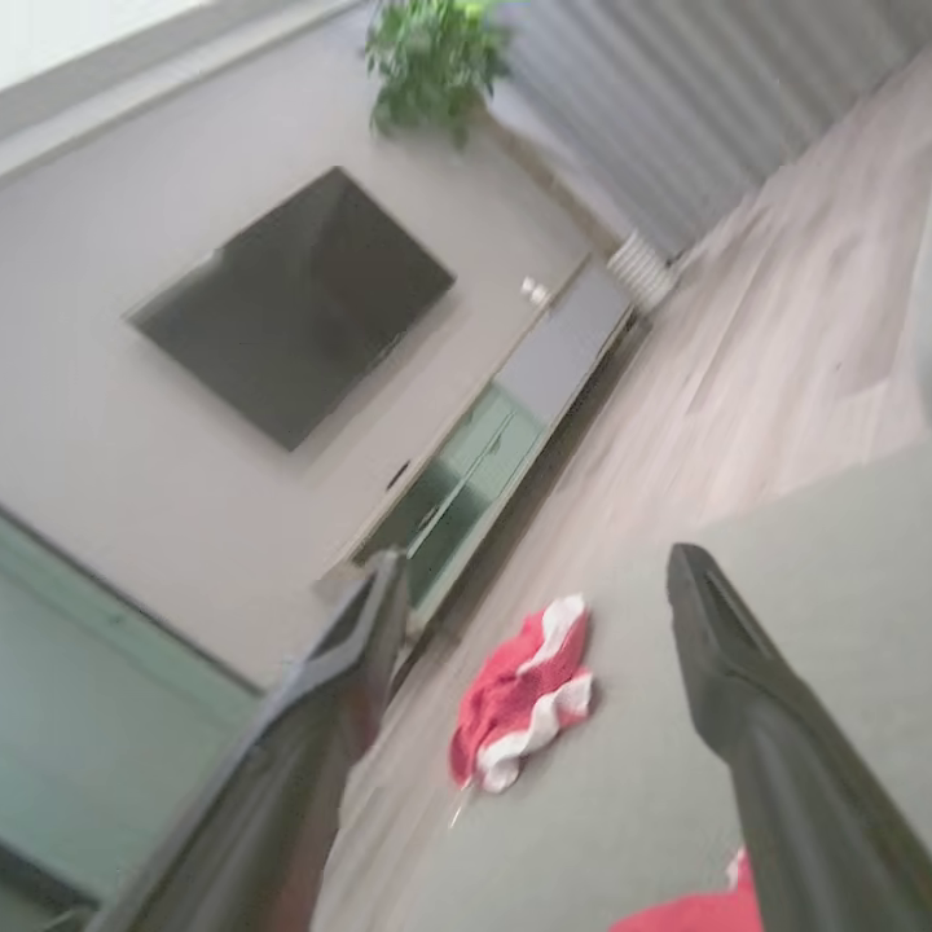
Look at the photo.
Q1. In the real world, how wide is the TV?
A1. 2.4 feet

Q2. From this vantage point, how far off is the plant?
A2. 9.7 feet

